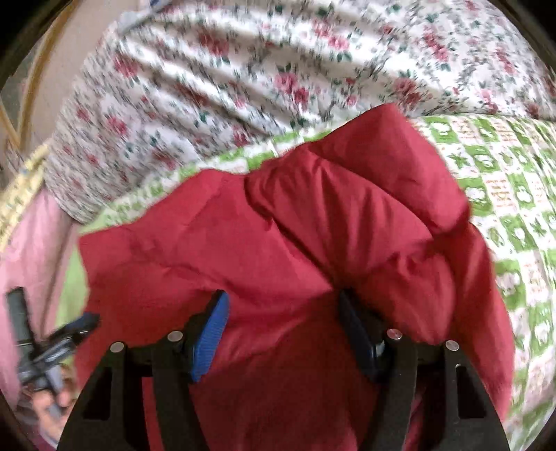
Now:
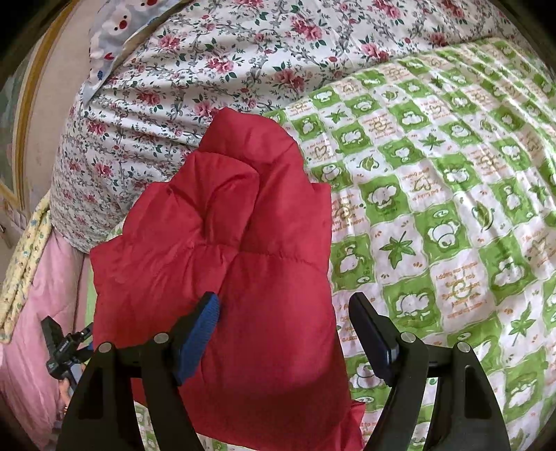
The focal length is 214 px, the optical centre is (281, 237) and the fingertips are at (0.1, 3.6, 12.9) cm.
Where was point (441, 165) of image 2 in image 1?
[546, 259]
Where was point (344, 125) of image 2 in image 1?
[468, 176]
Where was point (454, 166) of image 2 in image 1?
[553, 262]
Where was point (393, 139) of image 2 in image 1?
[510, 213]
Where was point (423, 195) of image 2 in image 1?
[535, 290]
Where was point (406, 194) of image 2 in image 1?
[525, 285]
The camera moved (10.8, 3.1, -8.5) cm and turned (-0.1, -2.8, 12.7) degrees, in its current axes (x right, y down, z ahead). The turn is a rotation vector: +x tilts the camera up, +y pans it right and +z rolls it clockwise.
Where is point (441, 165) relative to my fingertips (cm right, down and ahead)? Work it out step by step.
In image 1: (546, 259)
Lens distortion: too large to triangulate
Depth ≈ 14.7 cm
Right of the camera ≈ 14.6 cm
Down from the camera ≈ -6.6 cm
Offset = (right, down, depth) − fingertips = (14.6, -6.6, 14.7) − (0.1, 3.6, 12.9) = (14.5, -10.2, 1.8) cm
Would the fingertips close on that exact spot? no
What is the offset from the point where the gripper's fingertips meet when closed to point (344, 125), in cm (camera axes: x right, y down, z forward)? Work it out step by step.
In image 1: (468, 176)
Lens distortion: too large to triangulate
Depth ≈ 22.9 cm
Right of the camera ≈ 7.7 cm
Down from the camera ≈ -13.8 cm
Offset = (right, down, depth) − fingertips = (7.7, -13.8, 22.9) − (0.1, 3.6, 12.9) = (7.6, -17.4, 10.0) cm
Would the fingertips close on that exact spot? no
